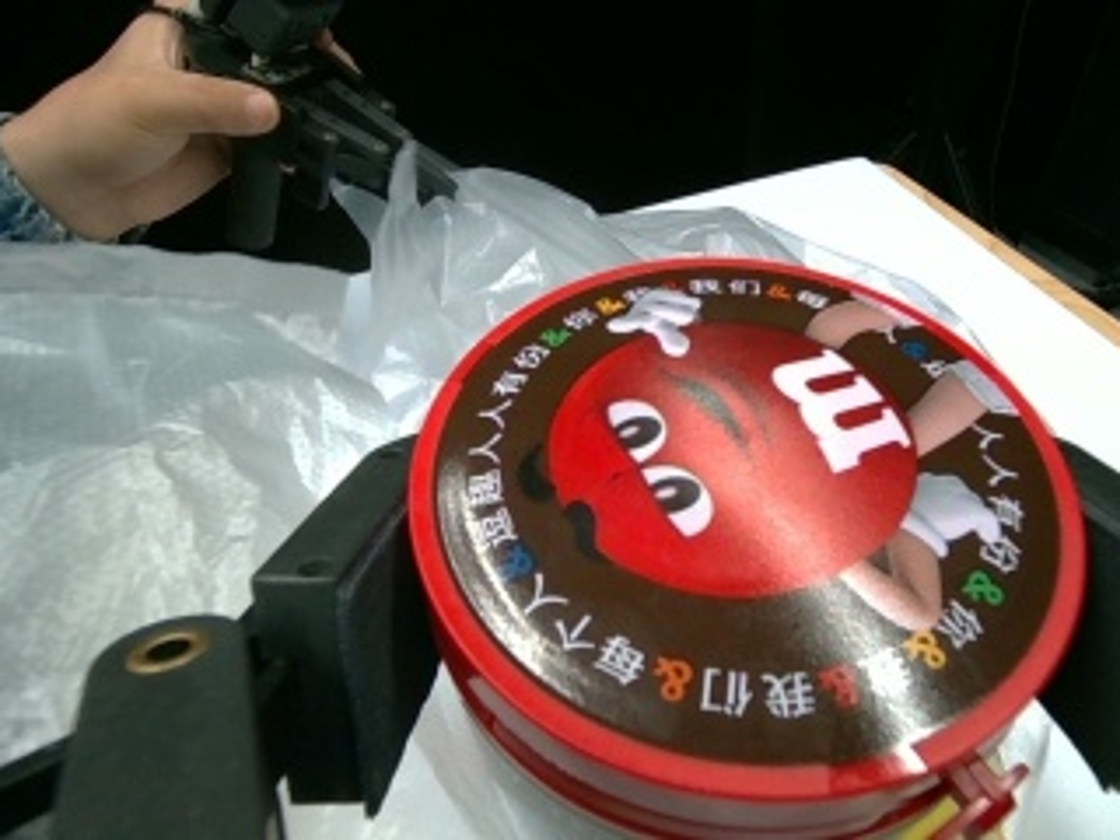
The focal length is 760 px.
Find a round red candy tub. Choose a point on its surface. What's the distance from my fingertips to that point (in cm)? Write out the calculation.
Where the fingertips would meet: at (709, 478), depth: about 11.2 cm
Round red candy tub: at (747, 526), depth: about 7.4 cm
Forward = object depth - fingertip depth = 7.4 - 11.2 = -3.8 cm
Right of the fingertips: about 0.1 cm
Down from the fingertips: about 0.2 cm
Distance = sqrt(forward^2 + right^2 + down^2) = sqrt((-3.8)^2 + 0.1^2 + 0.2^2) = 3.8 cm
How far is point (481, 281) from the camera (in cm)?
35.5
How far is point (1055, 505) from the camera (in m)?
0.076
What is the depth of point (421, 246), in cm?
35.9
